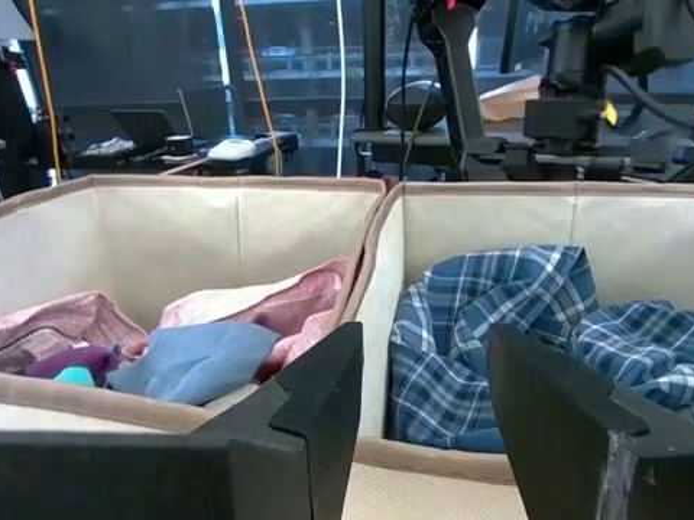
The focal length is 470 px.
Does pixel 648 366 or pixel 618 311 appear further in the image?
pixel 618 311

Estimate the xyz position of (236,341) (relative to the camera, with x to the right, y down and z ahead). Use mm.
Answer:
(-67, 50, 289)

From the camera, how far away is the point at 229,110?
3092 millimetres

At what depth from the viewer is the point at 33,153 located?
2101 mm

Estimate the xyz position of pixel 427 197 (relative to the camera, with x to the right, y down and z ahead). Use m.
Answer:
(0.068, -0.053, 0.394)

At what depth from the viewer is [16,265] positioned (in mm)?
376

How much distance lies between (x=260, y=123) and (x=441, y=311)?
9.872 ft

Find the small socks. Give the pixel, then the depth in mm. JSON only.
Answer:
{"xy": [193, 363], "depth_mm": 277}

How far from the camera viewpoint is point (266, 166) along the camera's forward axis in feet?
7.468

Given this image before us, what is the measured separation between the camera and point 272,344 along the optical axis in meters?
0.293

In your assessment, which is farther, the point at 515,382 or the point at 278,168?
the point at 278,168

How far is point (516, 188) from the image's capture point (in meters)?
0.381

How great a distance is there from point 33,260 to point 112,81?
10.671ft

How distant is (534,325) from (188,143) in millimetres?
1957

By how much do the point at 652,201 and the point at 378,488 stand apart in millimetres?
349

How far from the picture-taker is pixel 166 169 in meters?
1.897

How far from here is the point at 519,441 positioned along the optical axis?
0.083 m
